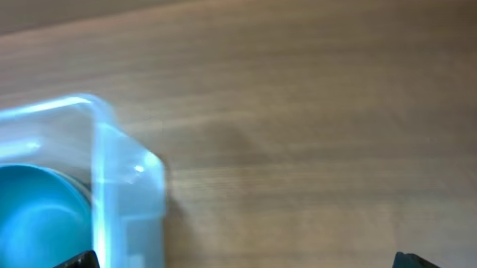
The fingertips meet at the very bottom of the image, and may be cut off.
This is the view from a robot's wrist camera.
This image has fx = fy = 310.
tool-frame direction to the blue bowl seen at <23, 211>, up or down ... Down.
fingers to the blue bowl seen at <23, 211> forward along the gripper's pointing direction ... 206 mm.
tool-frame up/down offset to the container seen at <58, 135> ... Down: 29 mm.
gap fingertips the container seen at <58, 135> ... 264 mm.
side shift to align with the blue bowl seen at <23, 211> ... Left: 258 mm.
